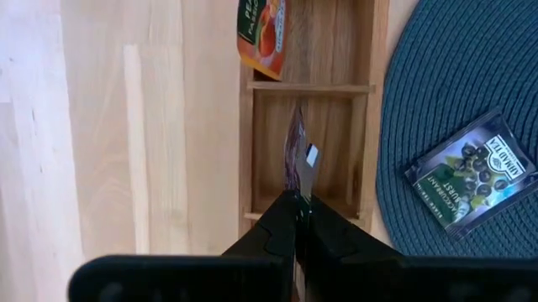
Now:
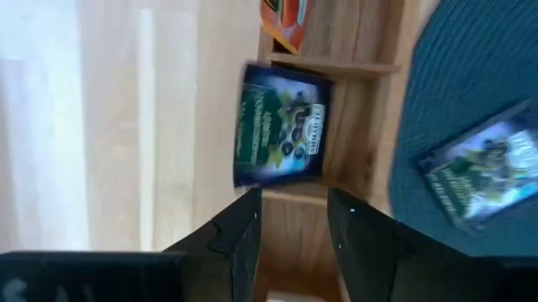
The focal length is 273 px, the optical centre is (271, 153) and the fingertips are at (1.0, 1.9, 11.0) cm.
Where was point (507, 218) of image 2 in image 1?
[491, 220]
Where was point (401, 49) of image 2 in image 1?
[374, 68]
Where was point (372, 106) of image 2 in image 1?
[353, 124]
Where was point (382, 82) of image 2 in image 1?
[360, 102]
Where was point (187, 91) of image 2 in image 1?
[176, 120]
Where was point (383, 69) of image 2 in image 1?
[359, 90]
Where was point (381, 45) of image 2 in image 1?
[356, 65]
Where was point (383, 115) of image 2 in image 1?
[364, 132]
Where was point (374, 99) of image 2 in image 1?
[354, 117]
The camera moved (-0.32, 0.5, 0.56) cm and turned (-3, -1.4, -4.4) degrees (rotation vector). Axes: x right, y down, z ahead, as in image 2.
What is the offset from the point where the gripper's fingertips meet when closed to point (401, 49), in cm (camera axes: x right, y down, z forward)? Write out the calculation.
Match in image 1: (374, 68)
Lens distortion: small, but the parallax is too slight for a reliable depth
Depth by eye ≈ 14.2 cm
Right of the camera = (x - centre x) × depth / focal length = (401 - 271) × 14.2 / 273 = 6.8 cm
Down from the camera = (y - centre y) × depth / focal length = (49 - 153) × 14.2 / 273 = -5.4 cm
Offset = (right, down, depth) - fingertips = (6.8, -5.4, 14.2) - (1.0, 1.9, 11.0) = (5.8, -7.3, 3.2) cm
Between the fingers? no
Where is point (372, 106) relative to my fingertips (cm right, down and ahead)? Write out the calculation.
Match in image 1: (353, 124)
Lens distortion: small
With the camera's turn undone = (353, 124) rotated by (3, 1.4, 4.4) degrees = (363, 116)
Disparity in y = 116 - 106 = 10 px
Pixels from centre = 116 - 153 = -37 px
Depth = (focal length × move down - pixels from centre × move ahead) / disparity = (273 × 0.5 - (-37) × 0.56) / 10 = (136.5 - (-20.72)) / 10 = 157.22 / 10 = 15.7 cm
Right of the camera = (x - centre x) × depth / focal length = (372 - 271) × 15.7 / 273 = 5.8 cm
Down from the camera = (y - centre y) × depth / focal length = (106 - 153) × 15.7 / 273 = -2.7 cm
Offset = (right, down, depth) - fingertips = (5.8, -2.7, 15.7) - (1.0, 1.9, 11.0) = (4.8, -4.6, 4.7) cm
Between the fingers? no
